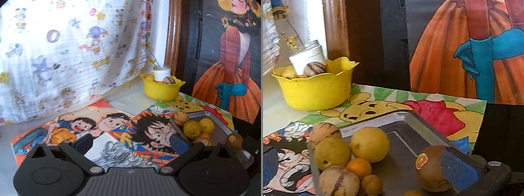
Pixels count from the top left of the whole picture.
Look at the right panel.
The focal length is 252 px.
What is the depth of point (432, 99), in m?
0.595
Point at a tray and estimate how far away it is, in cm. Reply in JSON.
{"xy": [400, 125], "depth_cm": 45.6}
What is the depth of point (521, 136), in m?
0.748
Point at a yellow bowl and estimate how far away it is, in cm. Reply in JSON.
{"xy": [320, 91], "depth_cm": 55.7}
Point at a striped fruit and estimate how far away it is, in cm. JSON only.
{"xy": [314, 68], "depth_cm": 53.1}
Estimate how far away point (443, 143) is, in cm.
35.5
